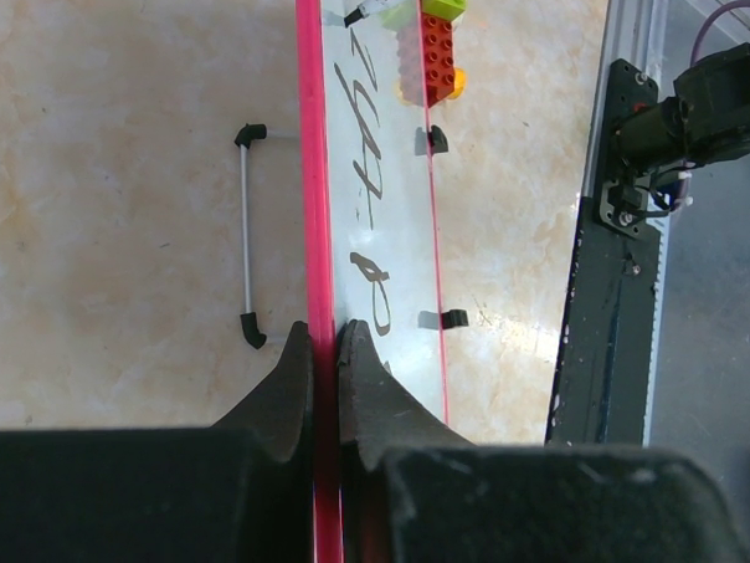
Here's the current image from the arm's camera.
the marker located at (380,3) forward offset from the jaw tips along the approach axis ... 0.11 m.
